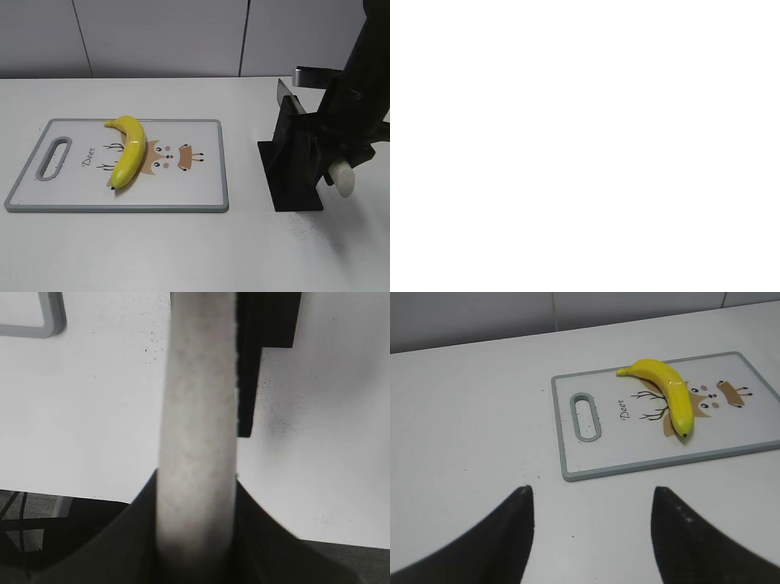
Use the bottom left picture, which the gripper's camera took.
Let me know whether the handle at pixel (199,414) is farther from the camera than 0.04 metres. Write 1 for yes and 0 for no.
1

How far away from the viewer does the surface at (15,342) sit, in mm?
222 millimetres

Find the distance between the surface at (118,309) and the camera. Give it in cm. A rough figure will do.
20 centimetres

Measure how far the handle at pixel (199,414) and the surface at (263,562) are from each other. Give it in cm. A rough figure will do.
3 centimetres

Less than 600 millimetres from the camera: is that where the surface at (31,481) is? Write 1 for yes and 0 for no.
1

